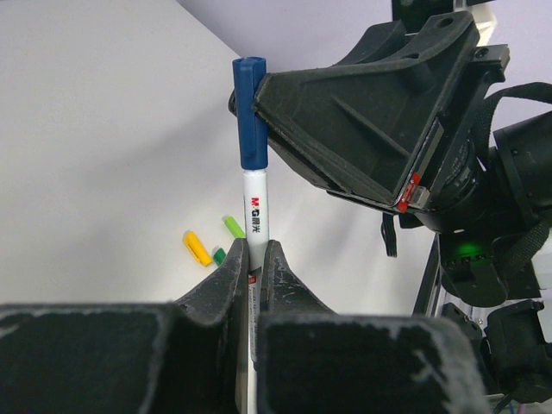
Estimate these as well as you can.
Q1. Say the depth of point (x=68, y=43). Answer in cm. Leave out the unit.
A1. 45.6

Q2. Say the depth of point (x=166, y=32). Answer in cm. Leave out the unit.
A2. 57.0

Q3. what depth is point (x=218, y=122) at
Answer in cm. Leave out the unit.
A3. 50.7

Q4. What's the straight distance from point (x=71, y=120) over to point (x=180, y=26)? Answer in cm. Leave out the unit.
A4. 31.1

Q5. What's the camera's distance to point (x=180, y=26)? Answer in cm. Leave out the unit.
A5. 59.9

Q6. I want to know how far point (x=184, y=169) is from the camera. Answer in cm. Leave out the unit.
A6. 43.0

